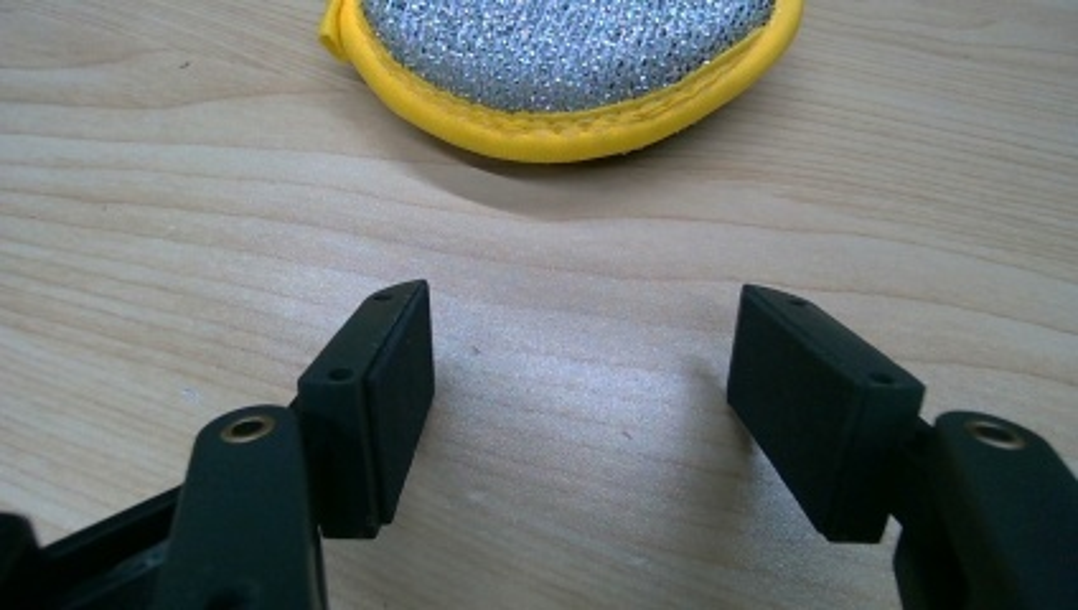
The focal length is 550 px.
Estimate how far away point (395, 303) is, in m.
0.086
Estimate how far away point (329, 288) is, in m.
0.119
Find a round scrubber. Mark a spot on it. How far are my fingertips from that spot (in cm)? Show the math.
Where the fingertips would meet: pixel (581, 347), depth ≈ 11.2 cm
Round scrubber: pixel (545, 82), depth ≈ 11.3 cm
Forward = object depth - fingertip depth = 11.3 - 11.2 = 0.1 cm
Right of the fingertips ≈ -0.7 cm
Down from the fingertips ≈ -5.4 cm
Total distance = √(forward² + right² + down²) = √(0.1² + (-0.7)² + (-5.4)²) = 5.4 cm
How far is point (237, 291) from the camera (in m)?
0.118
